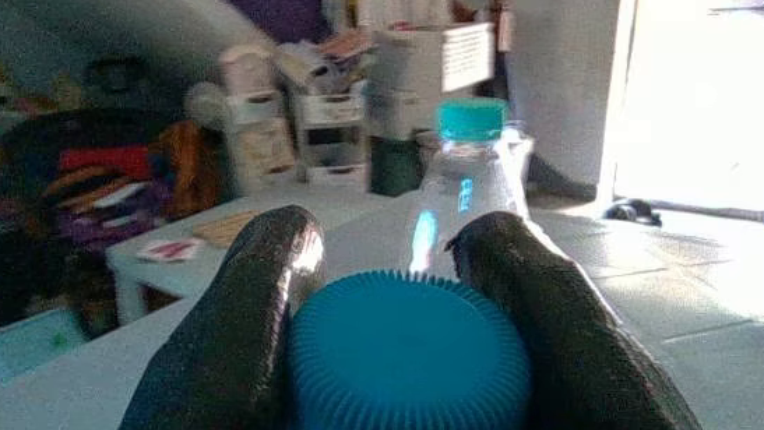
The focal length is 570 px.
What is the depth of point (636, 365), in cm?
6.1
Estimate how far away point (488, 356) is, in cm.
6.6
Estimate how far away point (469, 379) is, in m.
0.064
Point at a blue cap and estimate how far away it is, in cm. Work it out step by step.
Pixel: (405, 395)
Edges: (289, 405), (522, 416)
Span in pixels = √((522 - 289)² + (416 - 405)²) = 233 px
Real span ≈ 2.6 cm
Depth = focal length · real span / span in pixels = 570 · 2.6 / 233 = 6.4 cm
